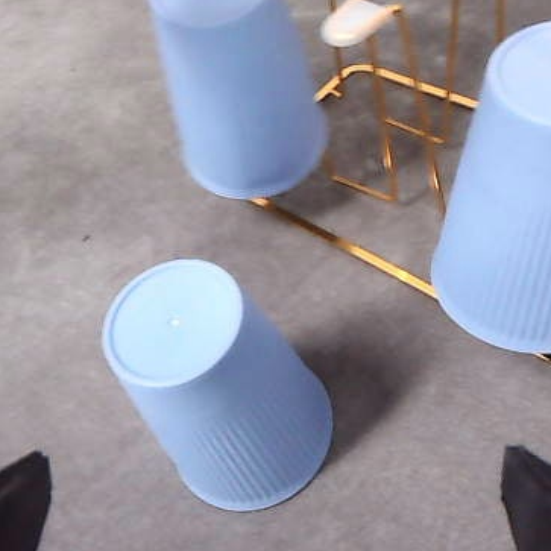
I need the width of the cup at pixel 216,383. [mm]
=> 64 mm
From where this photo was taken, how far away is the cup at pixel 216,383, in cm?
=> 24.6 cm
